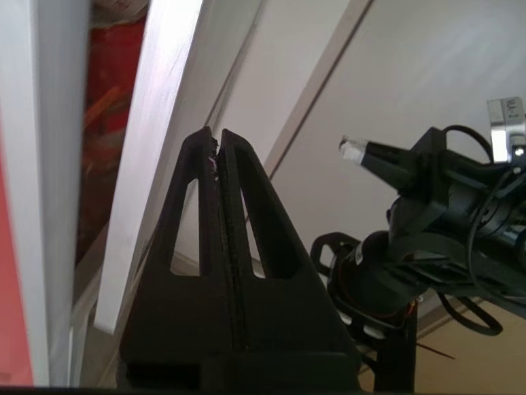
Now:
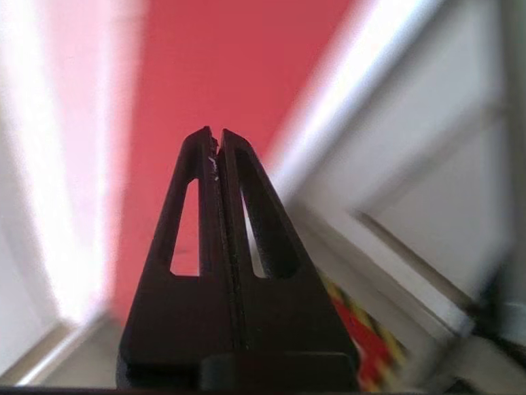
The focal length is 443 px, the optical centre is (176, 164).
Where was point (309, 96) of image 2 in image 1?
[23, 248]
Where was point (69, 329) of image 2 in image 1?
out of view
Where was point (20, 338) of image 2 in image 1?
out of view
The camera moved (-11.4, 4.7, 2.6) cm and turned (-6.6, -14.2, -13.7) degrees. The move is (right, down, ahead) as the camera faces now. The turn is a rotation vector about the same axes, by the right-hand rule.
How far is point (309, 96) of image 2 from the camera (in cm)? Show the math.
In image 1: (23, 248)
Lens distortion: small
With the camera's turn undone = (23, 248) rotated by (6.6, 14.2, 13.7) degrees = (130, 170)
Disparity in x = 130 - 309 = -179 px
Pixels from centre = 130 - 176 = -46 px
Depth = (focal length · move right - pixels from centre · move ahead) / disparity = (443 · (-11.4) - (-46) · 2.6) / (-179) = (-5050.2 - (-119.6)) / (-179) = -4930.6 / (-179) = 27.5 cm
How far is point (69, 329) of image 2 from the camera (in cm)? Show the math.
In image 1: out of view, so can't triangulate
Estimated depth ≈ 91.4 cm
